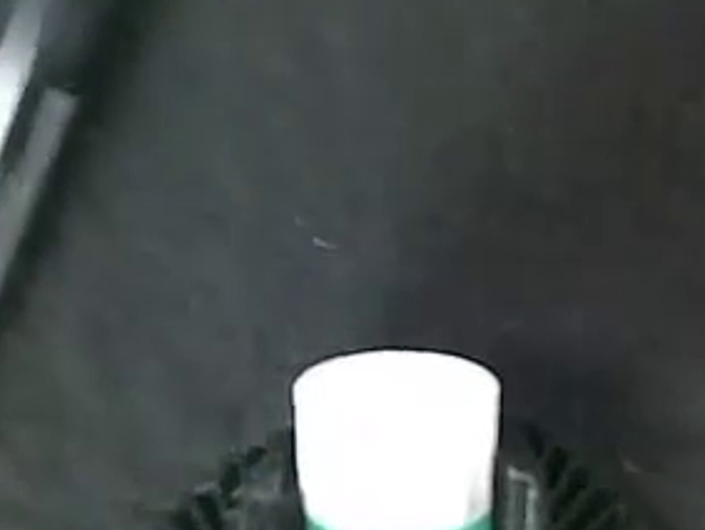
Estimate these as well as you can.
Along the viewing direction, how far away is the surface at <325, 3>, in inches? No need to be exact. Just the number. 5
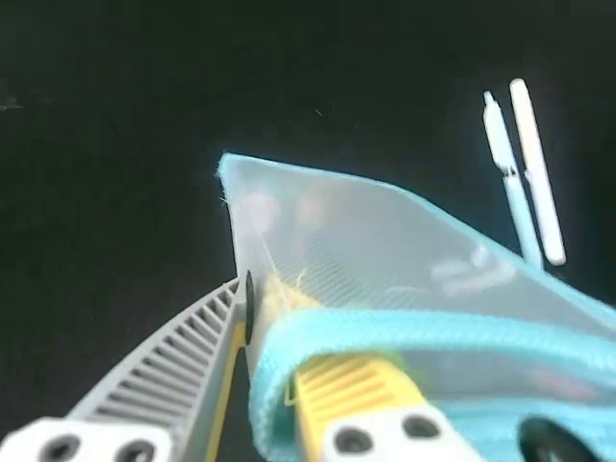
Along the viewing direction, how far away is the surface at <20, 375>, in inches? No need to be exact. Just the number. 11
